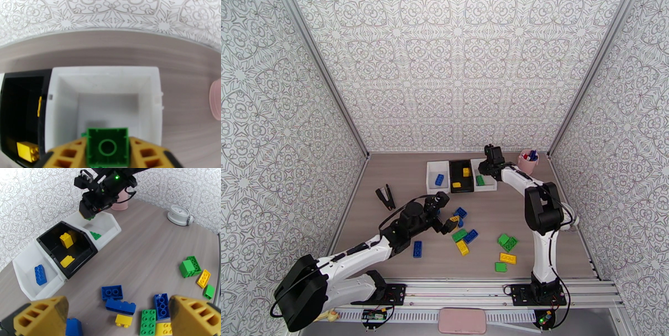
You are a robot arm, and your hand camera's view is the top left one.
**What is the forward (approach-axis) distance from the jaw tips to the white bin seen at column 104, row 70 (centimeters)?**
About 5.5 centimeters.

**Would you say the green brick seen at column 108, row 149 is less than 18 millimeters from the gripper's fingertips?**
yes

